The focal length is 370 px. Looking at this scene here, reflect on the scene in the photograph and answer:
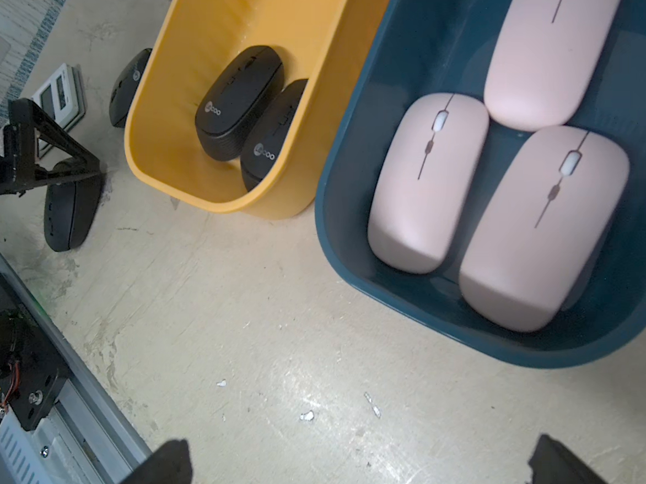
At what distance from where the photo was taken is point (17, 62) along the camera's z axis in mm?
605

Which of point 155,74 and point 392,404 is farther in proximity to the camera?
point 155,74

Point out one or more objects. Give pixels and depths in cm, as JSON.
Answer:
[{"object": "blue bin", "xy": [575, 357], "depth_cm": 13.7}, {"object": "yellow bin", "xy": [249, 1], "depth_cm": 35.8}]

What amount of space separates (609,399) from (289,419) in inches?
7.80

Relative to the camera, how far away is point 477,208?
22.8 cm

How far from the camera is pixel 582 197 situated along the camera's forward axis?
0.180 metres

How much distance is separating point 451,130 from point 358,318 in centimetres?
12.9

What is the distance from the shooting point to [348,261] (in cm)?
20.8

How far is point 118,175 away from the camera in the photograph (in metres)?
0.421

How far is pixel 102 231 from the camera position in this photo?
1.354 feet

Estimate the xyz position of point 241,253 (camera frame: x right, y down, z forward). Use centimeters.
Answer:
(-6.6, 0.9, 31.9)

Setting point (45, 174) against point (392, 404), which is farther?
point (45, 174)

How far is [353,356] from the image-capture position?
0.251 metres

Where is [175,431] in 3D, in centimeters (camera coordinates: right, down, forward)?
(-11.9, 14.6, 31.1)

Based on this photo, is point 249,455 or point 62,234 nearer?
point 249,455

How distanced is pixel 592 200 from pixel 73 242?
46.1 centimetres

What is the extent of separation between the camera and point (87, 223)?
1.379 feet

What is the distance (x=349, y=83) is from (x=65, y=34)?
0.477 m
